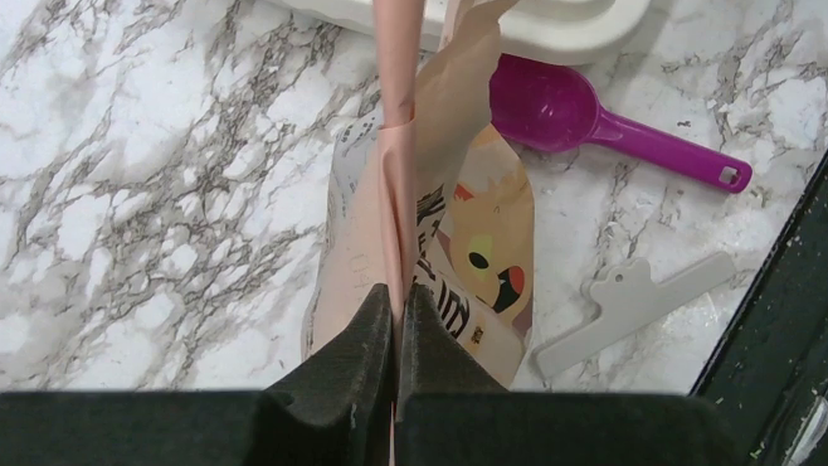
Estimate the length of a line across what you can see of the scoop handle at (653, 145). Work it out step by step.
Physical span: about 10.9 cm
Edge pixels: (596, 125), (749, 180)
Span in pixels = sqrt((749 - 596)^2 + (180 - 125)^2) = 163 px
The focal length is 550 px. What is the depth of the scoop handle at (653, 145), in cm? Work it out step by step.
Depth = focal length * physical span / span in pixels = 550 * 10.9 / 163 = 36.8 cm
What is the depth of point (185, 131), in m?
0.453
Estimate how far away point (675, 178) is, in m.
0.393
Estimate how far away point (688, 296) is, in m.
0.367
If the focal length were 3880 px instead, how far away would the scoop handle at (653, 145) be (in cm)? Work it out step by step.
Depth = focal length * physical span / span in pixels = 3880 * 10.9 / 163 = 259.5 cm
